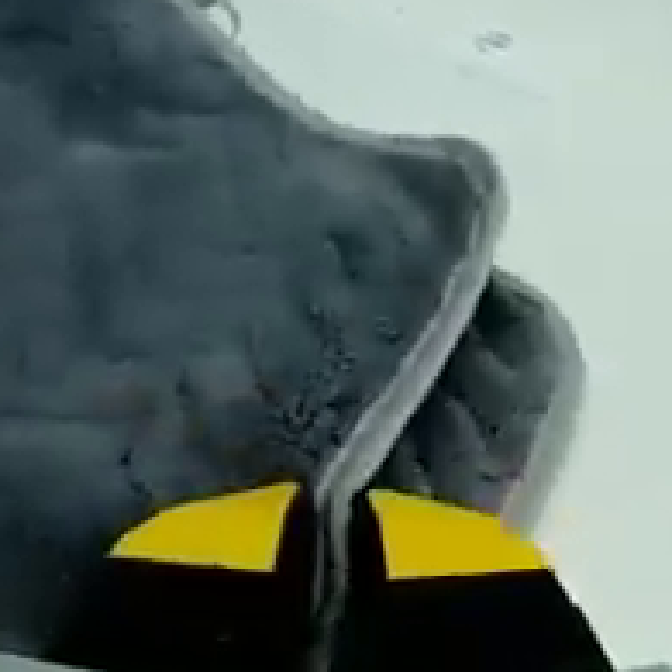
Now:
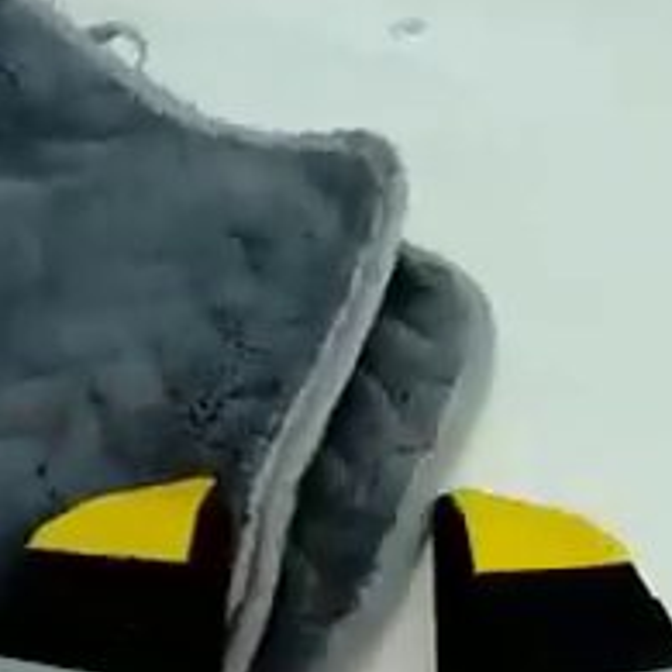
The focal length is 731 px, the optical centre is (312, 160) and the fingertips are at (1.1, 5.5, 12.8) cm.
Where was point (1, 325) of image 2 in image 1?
[92, 301]
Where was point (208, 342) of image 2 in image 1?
[304, 346]
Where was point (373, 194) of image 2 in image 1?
[471, 206]
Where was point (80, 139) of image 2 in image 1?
[179, 112]
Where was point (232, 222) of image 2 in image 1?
[330, 221]
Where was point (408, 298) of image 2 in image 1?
[499, 327]
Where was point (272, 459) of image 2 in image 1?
[337, 463]
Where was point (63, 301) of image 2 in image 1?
[154, 282]
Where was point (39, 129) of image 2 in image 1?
[136, 95]
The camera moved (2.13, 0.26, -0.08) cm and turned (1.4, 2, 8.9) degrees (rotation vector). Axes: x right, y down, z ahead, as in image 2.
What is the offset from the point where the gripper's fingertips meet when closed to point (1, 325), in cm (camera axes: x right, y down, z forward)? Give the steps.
Match in image 1: (92, 301)
Lens distortion: too large to triangulate
Depth ≈ 15.0 cm
Right of the camera ≈ -6.9 cm
Down from the camera ≈ 3.7 cm
Offset = (right, down, depth) − fingertips = (-6.9, 3.7, 15.0) − (1.1, 5.5, 12.8) = (-8.0, -1.8, 2.2) cm
Would the fingertips close on that exact spot? no
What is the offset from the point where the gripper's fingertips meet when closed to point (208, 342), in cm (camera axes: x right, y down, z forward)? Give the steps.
Match in image 1: (304, 346)
Lens distortion: small
Without the rotation = (304, 346) rotated by (-1.4, -2, -8.9) degrees = (309, 366)
Parallax in x = 309 − 208 = 101 px
Pixels from centre = 309 − 312 = -3 px
Depth = (focal length × move right − pixels from centre × move ahead) ÷ parallax = (731 × 2.13 − (-3) × (-0.08)) ÷ 101 = (1557.03 − 0.24) ÷ 101 = 1556.79 ÷ 101 = 15.4 cm
Right of the camera ≈ -2.3 cm
Down from the camera ≈ 4.0 cm
Offset = (right, down, depth) − fingertips = (-2.3, 4.0, 15.4) − (1.1, 5.5, 12.8) = (-3.4, -1.5, 2.6) cm
Would the fingertips close on that exact spot? no
